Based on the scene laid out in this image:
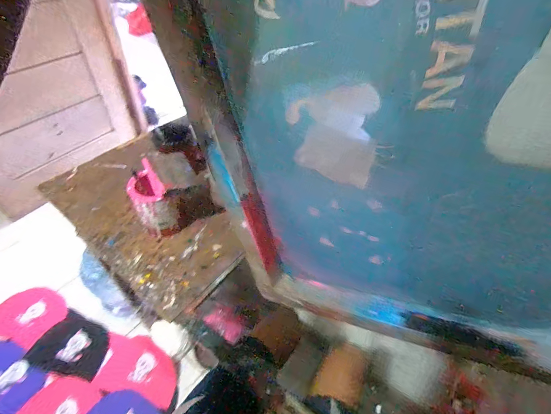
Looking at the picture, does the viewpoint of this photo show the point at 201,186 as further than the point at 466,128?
Yes

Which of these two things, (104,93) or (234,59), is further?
(104,93)

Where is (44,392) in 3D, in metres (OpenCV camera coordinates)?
(-0.818, 0.655, 1.016)

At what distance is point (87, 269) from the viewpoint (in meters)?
1.005

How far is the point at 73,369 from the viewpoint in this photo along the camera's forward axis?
3.510 feet

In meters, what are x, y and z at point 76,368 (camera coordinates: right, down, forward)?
(-0.744, 0.605, 1.074)

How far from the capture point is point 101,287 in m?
1.008

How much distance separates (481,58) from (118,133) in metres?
2.077

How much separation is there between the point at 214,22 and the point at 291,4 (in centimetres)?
7.7

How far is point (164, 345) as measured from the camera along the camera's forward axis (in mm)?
1125

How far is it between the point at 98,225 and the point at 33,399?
767mm

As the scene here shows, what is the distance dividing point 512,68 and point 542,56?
16 mm

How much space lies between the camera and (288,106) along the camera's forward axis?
284mm

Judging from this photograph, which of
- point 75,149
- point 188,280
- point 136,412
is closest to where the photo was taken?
point 188,280

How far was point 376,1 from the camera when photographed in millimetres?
206

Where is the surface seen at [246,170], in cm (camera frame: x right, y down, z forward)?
(-3.5, -4.4, 34.5)

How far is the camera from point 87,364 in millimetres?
1088

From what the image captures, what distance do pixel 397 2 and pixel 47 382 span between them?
57.27 inches

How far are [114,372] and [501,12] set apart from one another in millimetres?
1376

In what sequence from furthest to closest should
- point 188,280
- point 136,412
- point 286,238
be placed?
point 136,412
point 188,280
point 286,238

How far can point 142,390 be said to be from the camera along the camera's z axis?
1.053 m

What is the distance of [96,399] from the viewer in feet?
3.342
